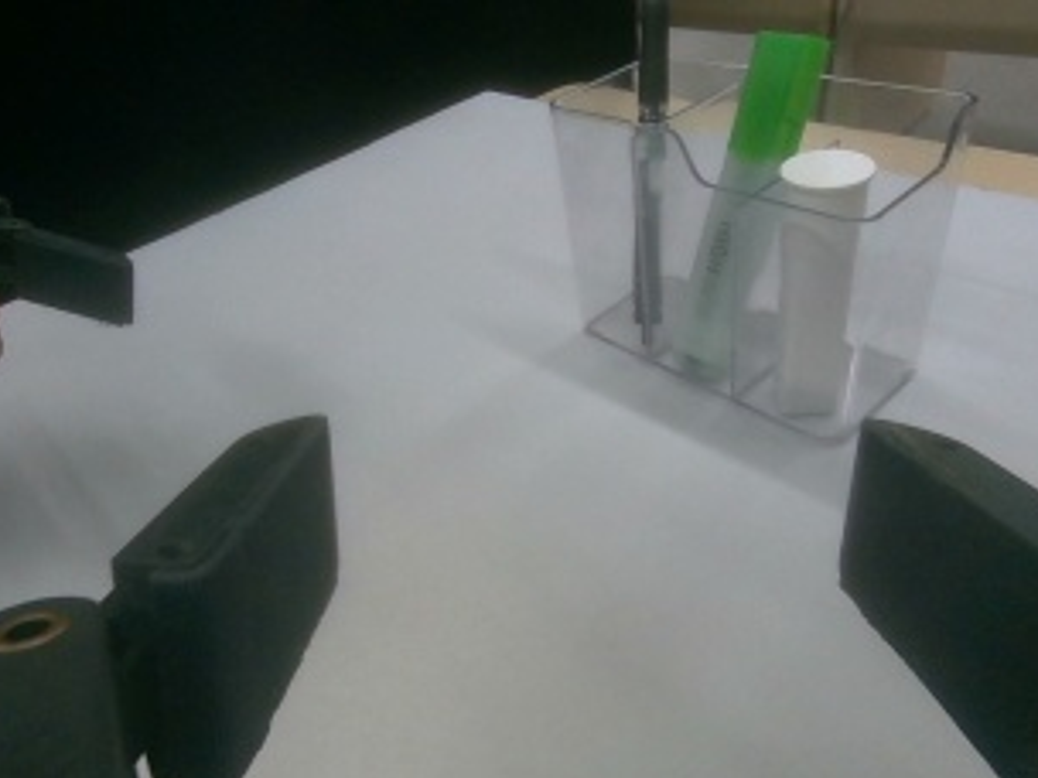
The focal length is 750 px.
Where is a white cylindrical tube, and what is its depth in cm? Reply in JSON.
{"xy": [828, 175], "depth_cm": 21.6}
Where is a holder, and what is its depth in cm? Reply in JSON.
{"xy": [756, 278], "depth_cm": 24.2}
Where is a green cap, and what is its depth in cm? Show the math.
Position in the image: (790, 56)
Opposite edges: (742, 89), (812, 107)
Apparent size = √((812 - 742)² + (107 - 89)²) = 72 px
Actual size ≈ 2.4 cm
Distance = focal length · actual size / apparent size = 750 · 2.4 / 72 = 25.0 cm
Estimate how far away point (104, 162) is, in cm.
49.2
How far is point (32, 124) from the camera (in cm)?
45.4
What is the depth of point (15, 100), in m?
0.442
